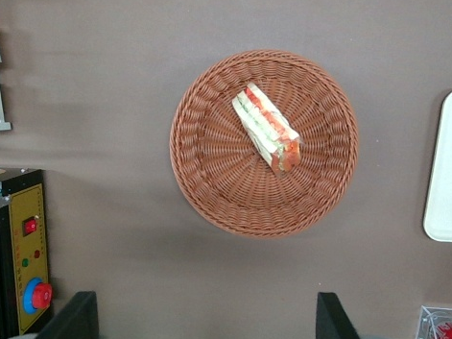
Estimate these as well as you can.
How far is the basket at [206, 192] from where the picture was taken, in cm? Roughly 61.8 centimetres.
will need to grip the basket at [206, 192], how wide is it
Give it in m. It measures about 0.291 metres.
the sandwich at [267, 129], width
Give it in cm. Looks like 5.7 centimetres.
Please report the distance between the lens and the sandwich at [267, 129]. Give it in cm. Roughly 51.5 centimetres.
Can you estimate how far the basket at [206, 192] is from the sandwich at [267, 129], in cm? It comes to 16.6 centimetres.
